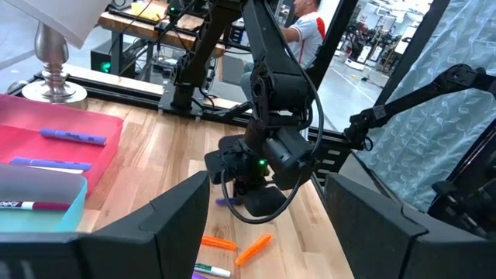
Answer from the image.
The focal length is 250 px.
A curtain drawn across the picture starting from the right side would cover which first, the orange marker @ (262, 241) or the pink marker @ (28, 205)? The orange marker
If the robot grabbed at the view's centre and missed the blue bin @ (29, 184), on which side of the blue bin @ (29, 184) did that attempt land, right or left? Right
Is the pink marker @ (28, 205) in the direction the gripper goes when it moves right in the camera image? No
